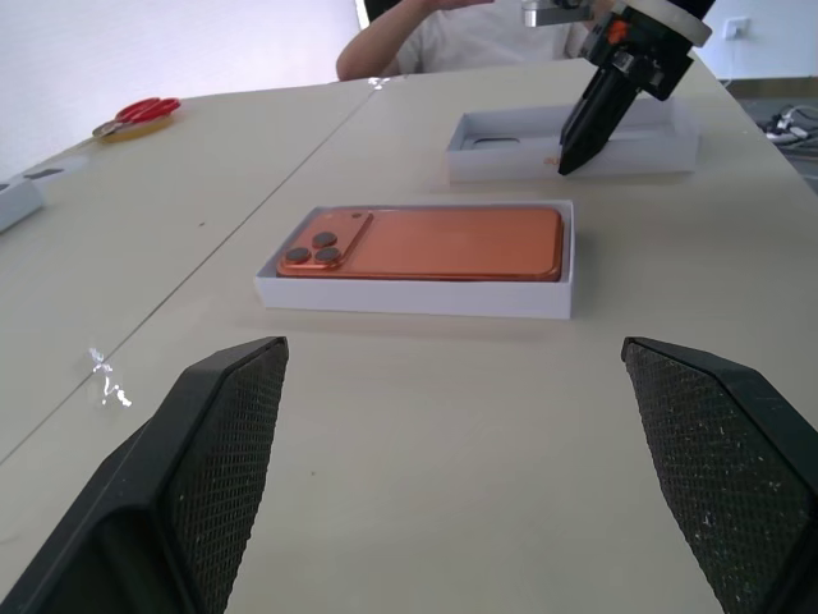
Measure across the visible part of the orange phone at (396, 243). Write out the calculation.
Actual span ≈ 16.2 cm
Edge pixels: (289, 243), (563, 243)
Span in the image = 563 − 289 = 274 px
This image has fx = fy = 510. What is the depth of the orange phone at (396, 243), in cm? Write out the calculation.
Depth = focal length × actual span / span in the image = 510 × 16.2 / 274 = 30.2 cm
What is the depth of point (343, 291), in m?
0.275
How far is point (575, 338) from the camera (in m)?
0.234
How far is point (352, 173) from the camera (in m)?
0.454
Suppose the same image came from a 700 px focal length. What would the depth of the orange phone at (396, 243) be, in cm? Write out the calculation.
Depth = focal length × actual span / span in the image = 700 × 16.2 / 274 = 41.4 cm
